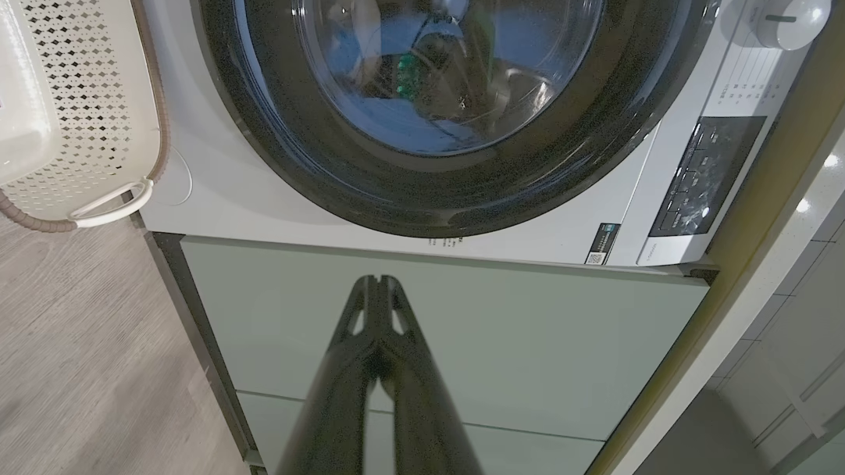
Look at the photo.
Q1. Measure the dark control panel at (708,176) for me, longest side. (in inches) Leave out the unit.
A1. 5.7

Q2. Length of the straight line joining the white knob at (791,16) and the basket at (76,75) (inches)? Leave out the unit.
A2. 29.7

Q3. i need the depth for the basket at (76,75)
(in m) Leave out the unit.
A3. 0.449

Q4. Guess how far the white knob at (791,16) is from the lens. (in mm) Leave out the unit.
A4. 322

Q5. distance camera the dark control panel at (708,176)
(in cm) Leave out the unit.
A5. 41.7

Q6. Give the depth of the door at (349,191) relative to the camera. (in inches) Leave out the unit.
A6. 18.2

